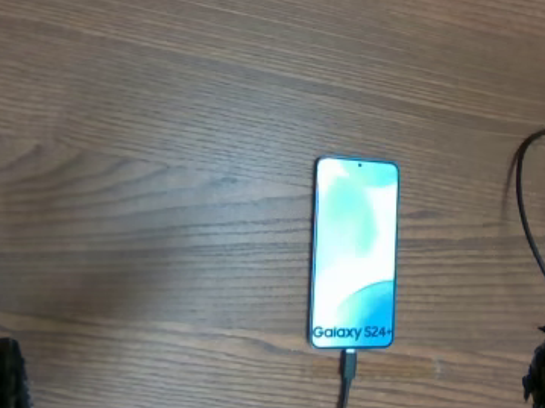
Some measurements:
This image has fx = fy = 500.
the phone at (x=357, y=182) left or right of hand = right
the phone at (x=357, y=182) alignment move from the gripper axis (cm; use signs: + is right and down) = (7.8, 10.3)
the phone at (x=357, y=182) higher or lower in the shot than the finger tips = higher
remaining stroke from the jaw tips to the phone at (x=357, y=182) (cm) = 30.6
